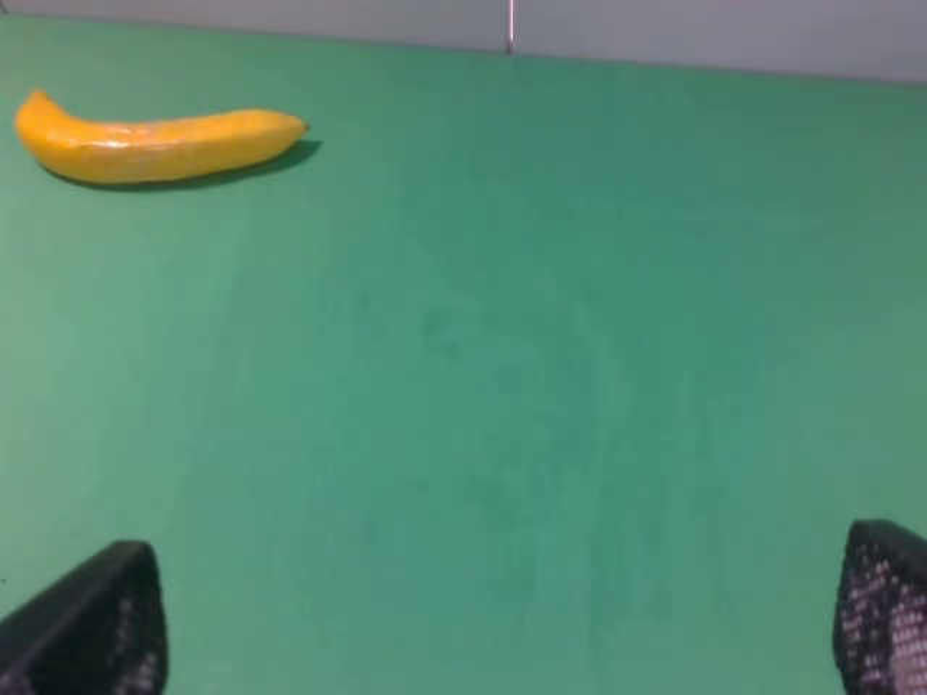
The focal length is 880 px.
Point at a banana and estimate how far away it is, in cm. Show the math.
Pixel: (157, 142)
Edges: (17, 133), (279, 155)
Span in pixels = sqrt((279 - 17)^2 + (155 - 133)^2) = 263 px
Actual span: about 16.2 cm
Distance from the camera = focal length * actual span / span in pixels = 880 * 16.2 / 263 = 54.2 cm
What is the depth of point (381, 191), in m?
0.566
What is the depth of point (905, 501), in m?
0.419
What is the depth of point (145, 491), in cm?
41.8
